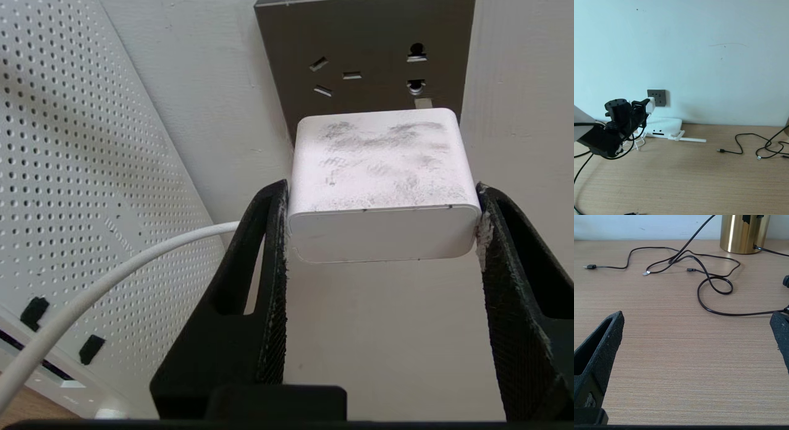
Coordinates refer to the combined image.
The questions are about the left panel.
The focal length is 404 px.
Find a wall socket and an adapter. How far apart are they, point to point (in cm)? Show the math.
Wall socket: pixel (372, 52), depth ~ 15.8 cm
Adapter: pixel (384, 184), depth ~ 12.8 cm
Gap in the image plane ~ 5.3 cm
Depth gap = 15.8 - 12.8 = 3.0 cm
Total distance = sqrt(gap in the image plane**2 + depth gap**2) = sqrt(5.3**2 + 3.0**2) = 6.1 cm
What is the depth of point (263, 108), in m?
0.190
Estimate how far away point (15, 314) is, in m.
0.126
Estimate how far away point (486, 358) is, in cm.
43.6
